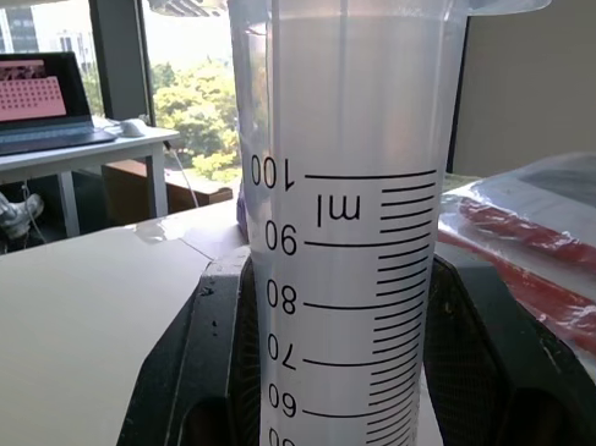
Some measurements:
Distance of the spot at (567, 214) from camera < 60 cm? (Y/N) Y
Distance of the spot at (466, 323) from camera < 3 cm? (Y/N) N
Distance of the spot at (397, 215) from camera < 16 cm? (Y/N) Y
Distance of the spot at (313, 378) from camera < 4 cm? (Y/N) N
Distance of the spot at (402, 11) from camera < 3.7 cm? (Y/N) N
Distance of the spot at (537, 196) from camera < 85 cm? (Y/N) Y
